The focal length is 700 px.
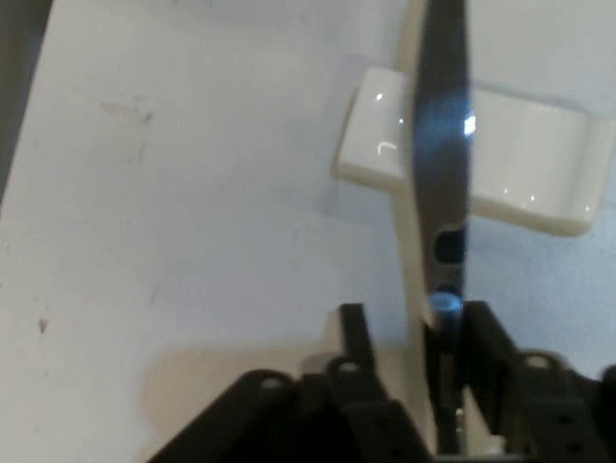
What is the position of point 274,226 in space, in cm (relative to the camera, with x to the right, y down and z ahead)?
(-1.1, -0.2, 22.6)

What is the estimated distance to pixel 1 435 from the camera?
9.10 inches

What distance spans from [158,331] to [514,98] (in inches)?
5.19

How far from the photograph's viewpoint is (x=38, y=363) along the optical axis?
0.763 ft

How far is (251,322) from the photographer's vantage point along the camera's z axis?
0.733 ft

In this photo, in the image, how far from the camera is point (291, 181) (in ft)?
0.747

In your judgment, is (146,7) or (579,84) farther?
(146,7)

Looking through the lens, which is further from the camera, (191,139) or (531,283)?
(191,139)

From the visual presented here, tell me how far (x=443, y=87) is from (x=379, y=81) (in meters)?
0.019

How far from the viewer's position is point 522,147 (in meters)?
0.204

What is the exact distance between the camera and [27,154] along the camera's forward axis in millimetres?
243

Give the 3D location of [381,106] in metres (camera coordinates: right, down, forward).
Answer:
(0.022, -0.038, 0.214)

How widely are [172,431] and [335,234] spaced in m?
0.081

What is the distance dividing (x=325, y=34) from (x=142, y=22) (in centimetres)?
6.5

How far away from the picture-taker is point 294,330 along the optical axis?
0.221 metres

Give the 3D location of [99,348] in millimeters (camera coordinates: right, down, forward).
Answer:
(-69, 39, 230)

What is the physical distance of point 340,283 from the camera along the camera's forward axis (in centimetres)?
22.1

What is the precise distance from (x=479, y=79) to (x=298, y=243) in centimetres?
7.7

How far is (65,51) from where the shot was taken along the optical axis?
0.247m

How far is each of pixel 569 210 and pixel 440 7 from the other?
0.074 metres
